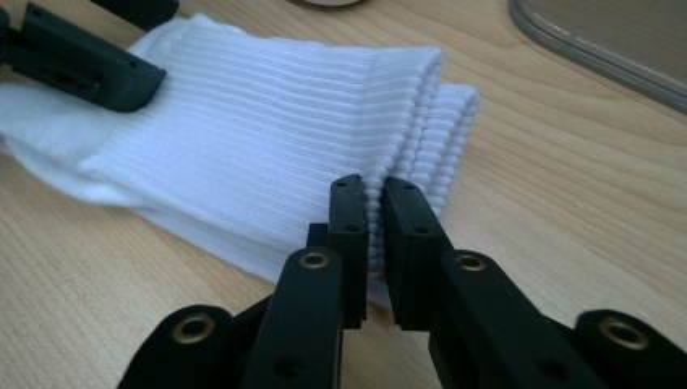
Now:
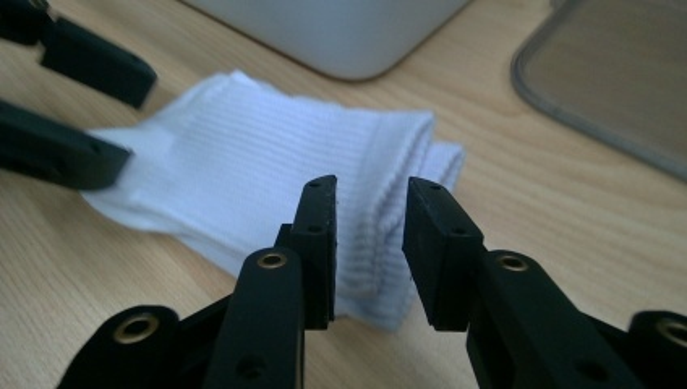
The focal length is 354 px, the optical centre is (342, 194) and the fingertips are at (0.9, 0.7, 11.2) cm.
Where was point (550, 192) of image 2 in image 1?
[546, 127]
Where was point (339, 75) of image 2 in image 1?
[313, 1]
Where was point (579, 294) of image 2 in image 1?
[572, 234]
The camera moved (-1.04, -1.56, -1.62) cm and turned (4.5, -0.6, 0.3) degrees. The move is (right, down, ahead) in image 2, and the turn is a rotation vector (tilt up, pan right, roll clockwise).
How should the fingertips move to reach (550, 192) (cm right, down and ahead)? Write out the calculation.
Same point in image 1: (546, 127)
Lens distortion: small
With the camera's turn undone = (546, 127) rotated by (-4.5, 0.6, -0.3) degrees = (548, 154)
Disparity in y = 154 - 192 = -38 px
Pixels from centre = 154 - 194 = -40 px
Depth = (focal length * move down - pixels from centre * move ahead) / disparity = (354 * (-1.56) - (-40) * (-1.62)) / (-38) = (-552.24 - 64.8) / (-38) = -617.04 / (-38) = 16.2 cm
Right of the camera = (x - centre x) * depth / focal length = (550 - 342) * 16.2 / 354 = 9.5 cm
Down from the camera = (y - centre y) * depth / focal length = (192 - 194) * 16.2 / 354 = -0.1 cm
From the fingertips = (right, down, depth) - fingertips = (9.5, -0.1, 16.2) - (0.9, 0.7, 11.2) = (8.6, -0.8, 5.0) cm
Would the fingertips close on that exact spot? no
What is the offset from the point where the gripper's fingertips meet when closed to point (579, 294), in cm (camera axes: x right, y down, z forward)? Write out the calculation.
Same point in image 1: (572, 234)
Lens distortion: small
With the camera's turn undone = (572, 234) rotated by (-4.5, 0.6, -0.3) degrees = (580, 262)
Disparity in y = 262 - 294 = -32 px
Pixels from centre = 262 - 194 = 68 px
Depth = (focal length * move down - pixels from centre * move ahead) / disparity = (354 * (-1.56) - 68 * (-1.62)) / (-32) = (-552.24 - (-110.16)) / (-32) = -442.08 / (-32) = 13.8 cm
Right of the camera = (x - centre x) * depth / focal length = (579 - 342) * 13.8 / 354 = 9.2 cm
Down from the camera = (y - centre y) * depth / focal length = (294 - 194) * 13.8 / 354 = 3.9 cm
From the fingertips = (right, down, depth) - fingertips = (9.2, 3.9, 13.8) - (0.9, 0.7, 11.2) = (8.3, 3.2, 2.6) cm
Would the fingertips close on that exact spot? no
